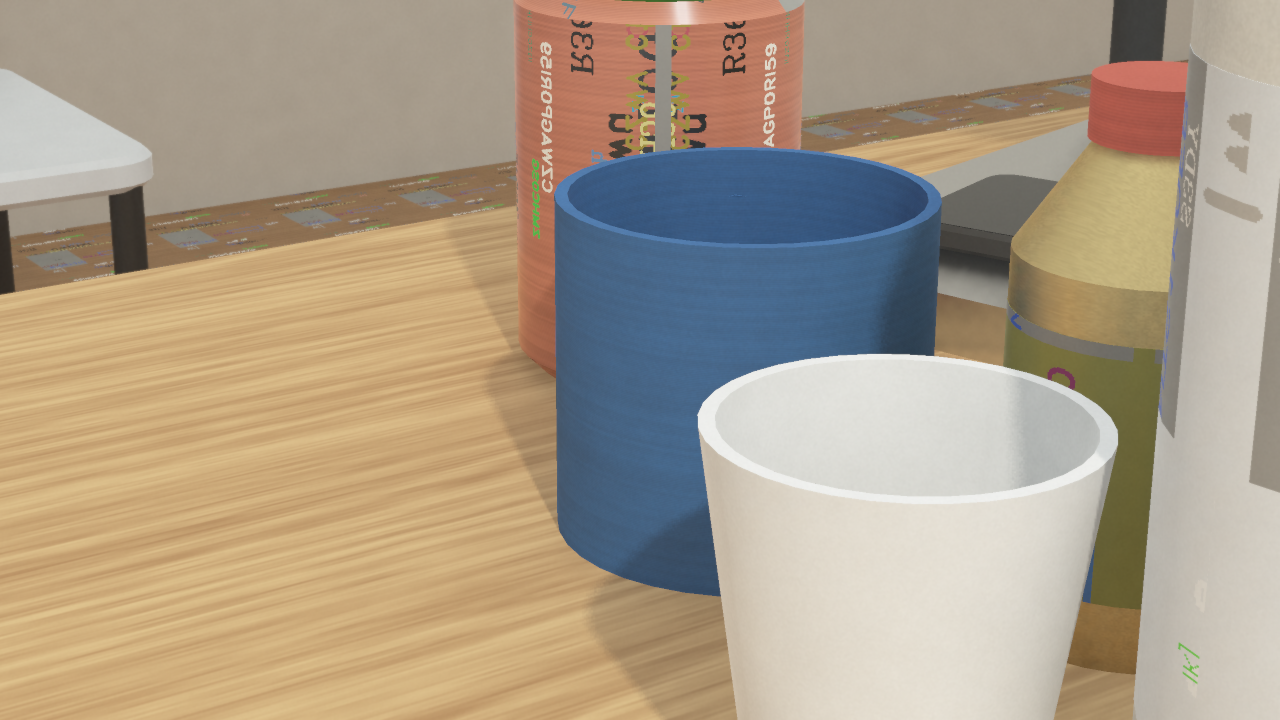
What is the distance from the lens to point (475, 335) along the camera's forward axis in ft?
2.210

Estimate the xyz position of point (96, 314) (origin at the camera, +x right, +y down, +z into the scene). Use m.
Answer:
(-0.168, -0.014, 0.692)

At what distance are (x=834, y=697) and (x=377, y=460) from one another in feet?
0.757

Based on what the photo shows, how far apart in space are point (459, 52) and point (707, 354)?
311.8cm

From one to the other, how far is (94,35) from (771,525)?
3.003 m

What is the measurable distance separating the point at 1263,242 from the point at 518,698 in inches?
7.86

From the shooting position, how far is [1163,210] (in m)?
0.443

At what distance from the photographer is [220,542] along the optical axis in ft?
1.735

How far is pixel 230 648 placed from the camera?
1.564 feet

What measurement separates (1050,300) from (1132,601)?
6.5 cm

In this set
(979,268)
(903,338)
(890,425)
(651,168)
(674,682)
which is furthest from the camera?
(979,268)

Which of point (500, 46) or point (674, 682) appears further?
point (500, 46)

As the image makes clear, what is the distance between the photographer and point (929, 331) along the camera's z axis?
510 millimetres

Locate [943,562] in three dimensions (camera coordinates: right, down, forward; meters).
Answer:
(0.048, 0.032, 0.357)

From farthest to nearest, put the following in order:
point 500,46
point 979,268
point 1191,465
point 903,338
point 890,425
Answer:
point 500,46 → point 979,268 → point 903,338 → point 890,425 → point 1191,465

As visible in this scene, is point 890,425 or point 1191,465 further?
point 890,425

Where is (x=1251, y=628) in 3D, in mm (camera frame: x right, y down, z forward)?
(91, 40, 331)

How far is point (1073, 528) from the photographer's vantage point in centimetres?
36.7

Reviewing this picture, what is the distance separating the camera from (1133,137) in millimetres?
446

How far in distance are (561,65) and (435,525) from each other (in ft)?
0.440

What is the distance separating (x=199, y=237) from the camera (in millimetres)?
3232

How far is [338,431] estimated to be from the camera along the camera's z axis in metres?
0.598

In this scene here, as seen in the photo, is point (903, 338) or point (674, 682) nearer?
point (674, 682)
